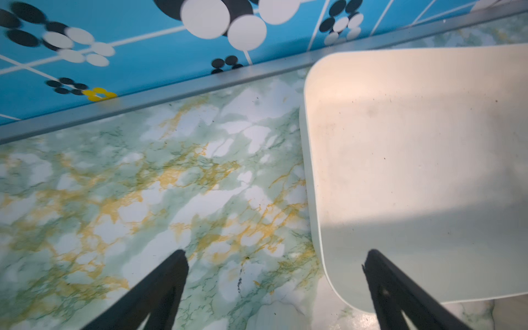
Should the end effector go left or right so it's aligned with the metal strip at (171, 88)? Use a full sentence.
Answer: With respect to the fingers, the metal strip at (171, 88) is located on the left.
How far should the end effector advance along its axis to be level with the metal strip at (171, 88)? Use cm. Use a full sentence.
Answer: The gripper's remaining advance to be level with the metal strip at (171, 88) is 23.1 centimeters.
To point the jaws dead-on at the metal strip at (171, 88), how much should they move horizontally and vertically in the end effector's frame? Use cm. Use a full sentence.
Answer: It's 15.4 centimeters to the left and 4.6 centimeters up in the gripper's frame.
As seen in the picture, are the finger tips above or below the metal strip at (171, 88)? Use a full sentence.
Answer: In the picture, the finger tips are below the metal strip at (171, 88).
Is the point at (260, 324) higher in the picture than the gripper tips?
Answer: No.
